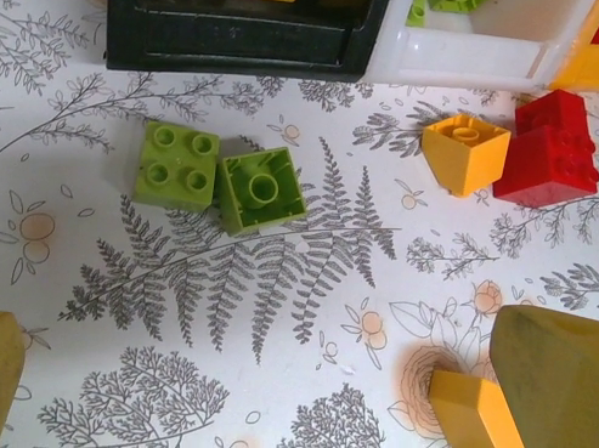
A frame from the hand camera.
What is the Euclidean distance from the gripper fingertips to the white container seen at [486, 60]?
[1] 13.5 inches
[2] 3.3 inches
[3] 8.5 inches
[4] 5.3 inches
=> 3
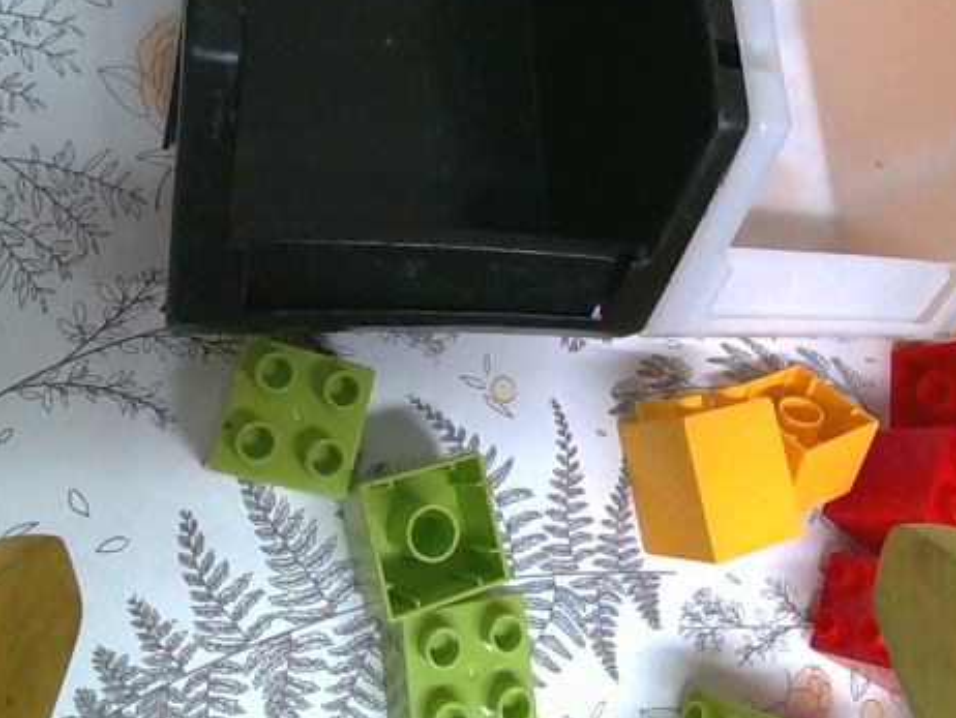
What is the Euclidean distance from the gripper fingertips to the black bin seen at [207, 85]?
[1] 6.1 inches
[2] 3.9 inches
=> 2
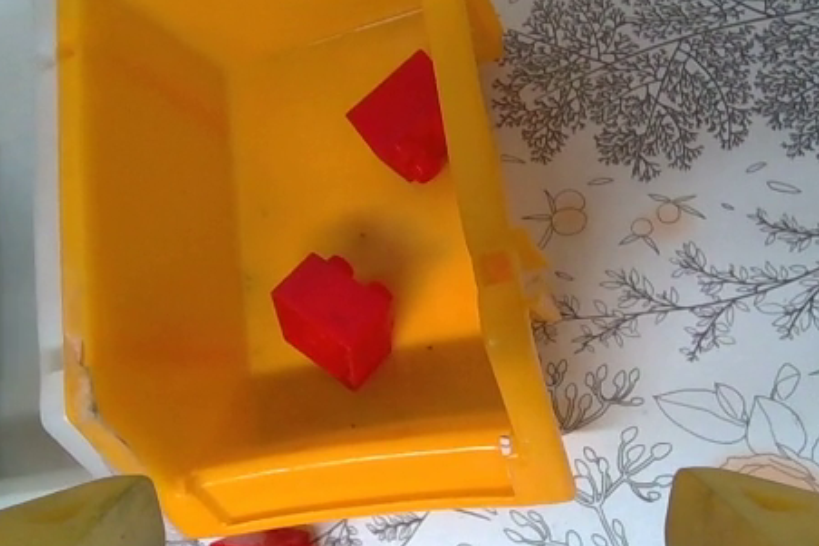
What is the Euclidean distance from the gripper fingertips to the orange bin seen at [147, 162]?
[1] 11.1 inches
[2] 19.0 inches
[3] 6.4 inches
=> 3
